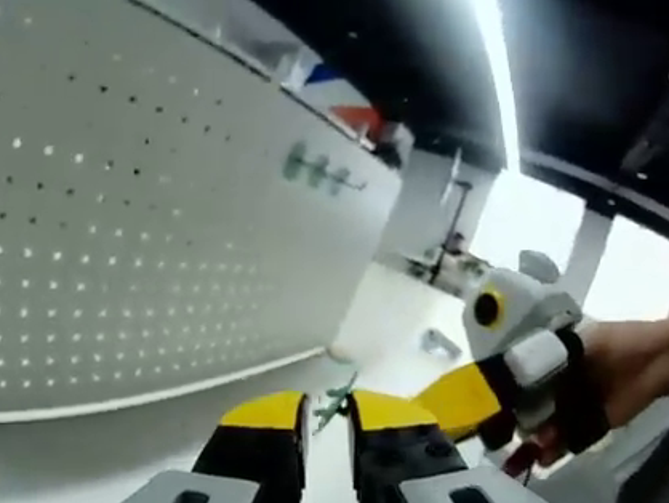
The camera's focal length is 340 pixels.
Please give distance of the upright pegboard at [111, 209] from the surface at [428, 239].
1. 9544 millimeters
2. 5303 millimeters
2.
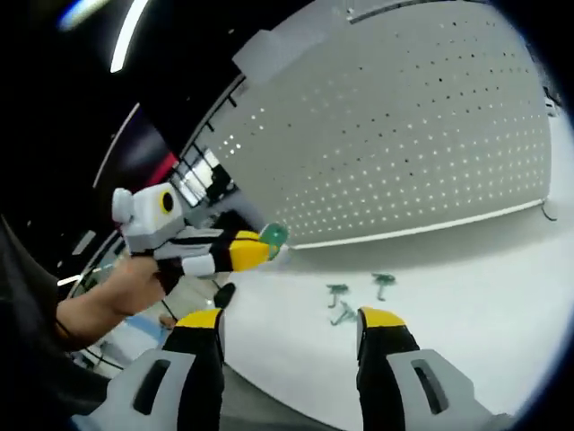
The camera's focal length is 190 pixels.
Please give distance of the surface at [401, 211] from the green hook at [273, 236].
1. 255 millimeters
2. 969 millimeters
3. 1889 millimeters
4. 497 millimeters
1.
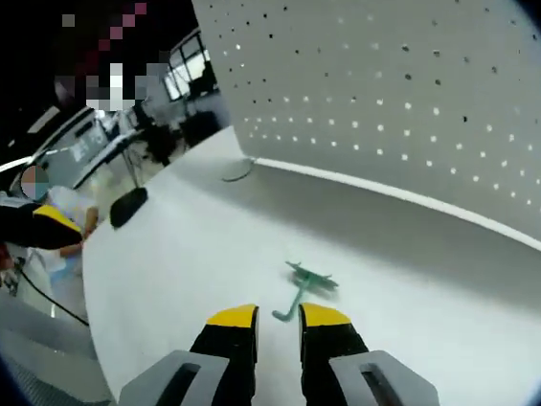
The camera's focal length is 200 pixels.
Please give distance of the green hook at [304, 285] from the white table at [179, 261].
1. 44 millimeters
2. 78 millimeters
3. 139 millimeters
3.
